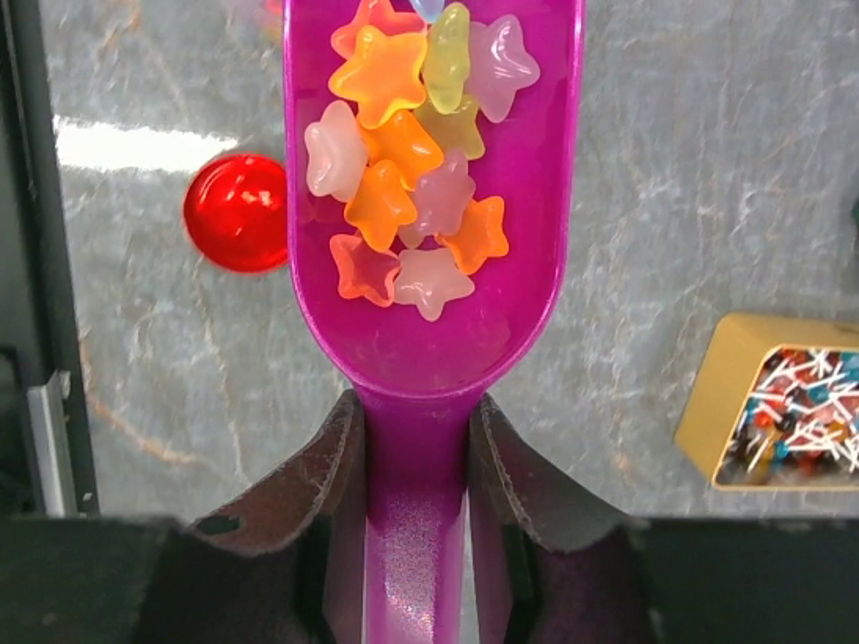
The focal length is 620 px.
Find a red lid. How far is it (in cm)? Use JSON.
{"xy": [234, 204], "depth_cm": 32.5}
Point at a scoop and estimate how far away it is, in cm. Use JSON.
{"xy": [420, 374], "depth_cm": 12.3}
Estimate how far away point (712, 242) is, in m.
0.402
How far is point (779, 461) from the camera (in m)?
0.476
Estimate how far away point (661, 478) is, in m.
0.484
